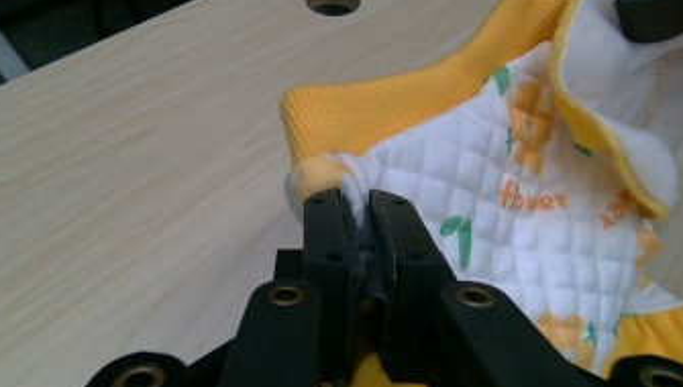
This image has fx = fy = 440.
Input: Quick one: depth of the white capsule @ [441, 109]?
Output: I can't tell, because I don't see any white capsule.
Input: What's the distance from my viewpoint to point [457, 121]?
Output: 121 mm
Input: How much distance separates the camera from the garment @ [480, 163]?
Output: 124 mm
